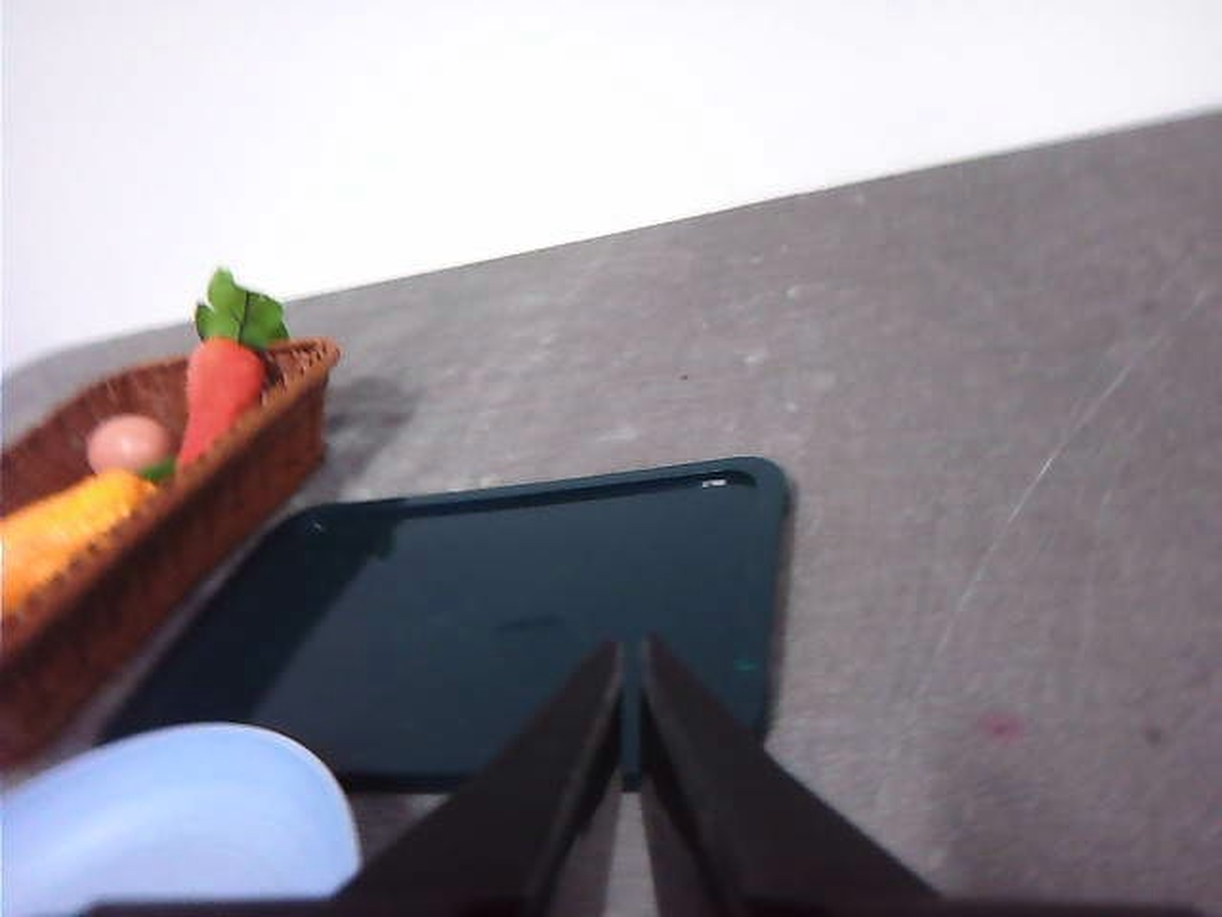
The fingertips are 12.6 centimeters off the table.
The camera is 21.3 centimeters above the table.
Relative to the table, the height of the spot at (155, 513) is 5.8 centimeters.
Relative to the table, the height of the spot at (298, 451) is 2.2 centimeters.
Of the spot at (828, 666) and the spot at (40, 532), the spot at (40, 532) is higher.
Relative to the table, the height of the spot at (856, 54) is 9.1 centimeters.
